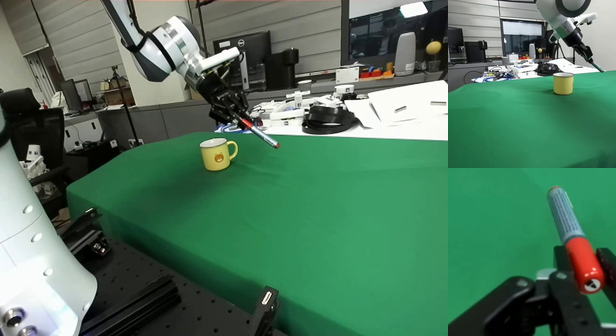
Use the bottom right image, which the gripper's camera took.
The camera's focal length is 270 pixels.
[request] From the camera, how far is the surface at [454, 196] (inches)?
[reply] Somewhere near 14.9 in.
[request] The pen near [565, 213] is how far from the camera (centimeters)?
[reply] It's roughly 19.8 cm from the lens.
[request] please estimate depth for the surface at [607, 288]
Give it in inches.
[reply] Its depth is about 6.0 in.
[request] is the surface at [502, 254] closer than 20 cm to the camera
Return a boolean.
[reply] False
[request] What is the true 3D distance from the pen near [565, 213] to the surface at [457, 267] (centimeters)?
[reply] Best guess: 18.9 cm.
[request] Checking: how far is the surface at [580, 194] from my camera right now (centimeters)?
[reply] The camera is 34.3 cm from the surface at [580, 194].
